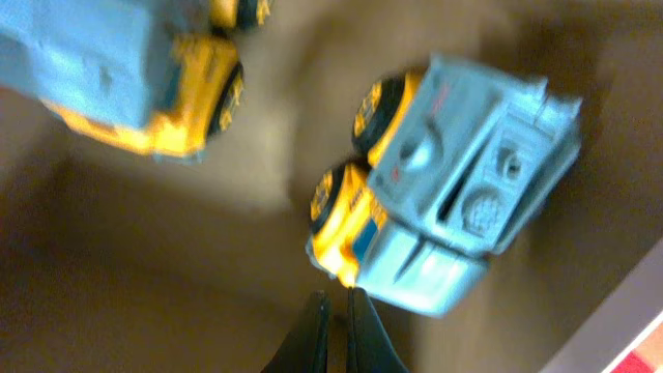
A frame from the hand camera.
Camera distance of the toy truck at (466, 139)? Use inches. ~3.6 in
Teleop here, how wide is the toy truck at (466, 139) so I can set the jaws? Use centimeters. ~7.1 cm
